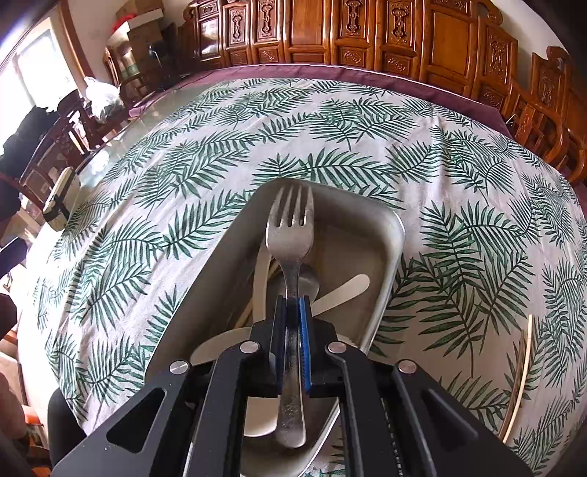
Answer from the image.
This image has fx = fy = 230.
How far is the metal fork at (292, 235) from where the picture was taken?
Approximately 14.6 centimetres.
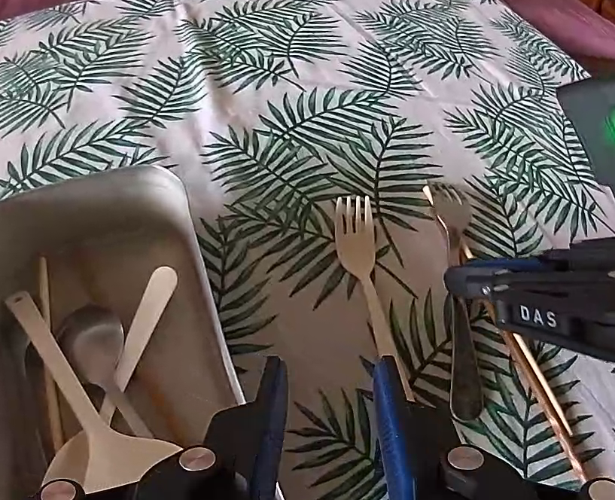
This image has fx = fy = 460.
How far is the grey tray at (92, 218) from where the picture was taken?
Approximately 24.5 centimetres.
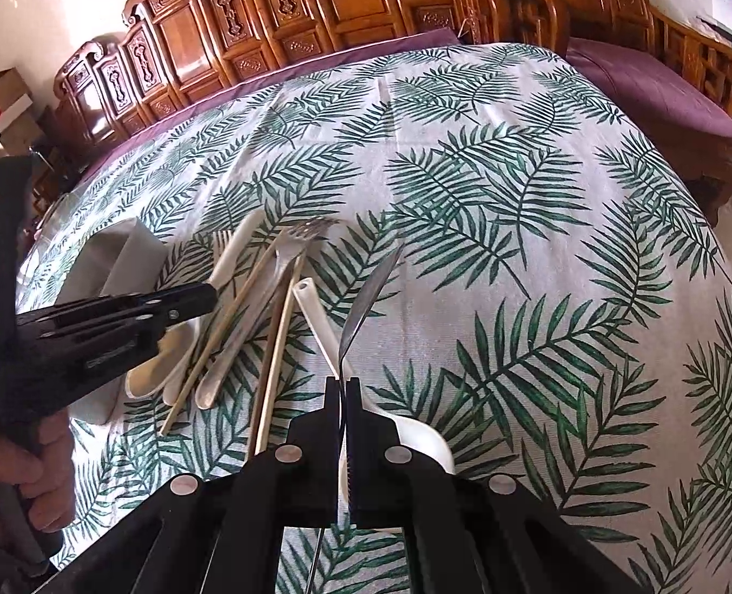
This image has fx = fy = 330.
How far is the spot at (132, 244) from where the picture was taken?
Approximately 25.6 centimetres.
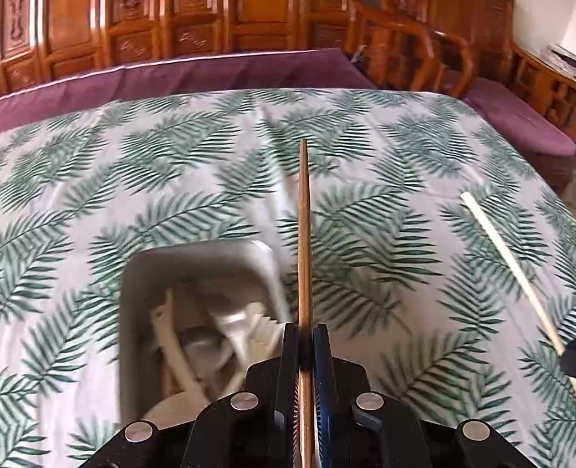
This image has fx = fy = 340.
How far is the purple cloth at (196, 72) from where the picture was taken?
Approximately 91.8 centimetres.
